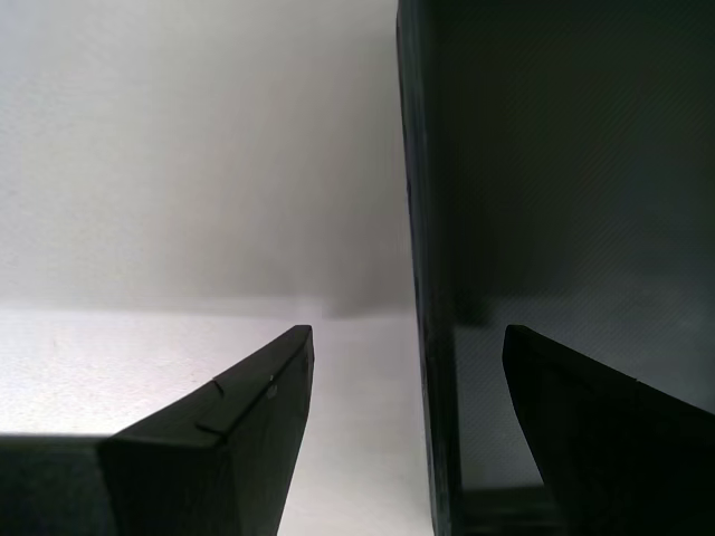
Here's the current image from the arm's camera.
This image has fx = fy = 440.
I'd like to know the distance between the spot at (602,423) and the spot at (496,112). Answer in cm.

8.5 centimetres

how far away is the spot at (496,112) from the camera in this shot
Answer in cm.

11.9 centimetres

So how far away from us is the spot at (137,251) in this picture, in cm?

12.6 centimetres

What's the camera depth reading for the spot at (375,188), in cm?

12.4 centimetres

